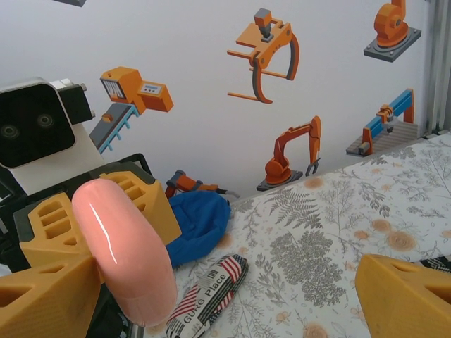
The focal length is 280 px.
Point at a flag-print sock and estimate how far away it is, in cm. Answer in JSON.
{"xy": [211, 289], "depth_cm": 42.3}
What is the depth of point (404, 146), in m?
0.636
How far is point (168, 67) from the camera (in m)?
0.558
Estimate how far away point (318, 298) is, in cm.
39.7
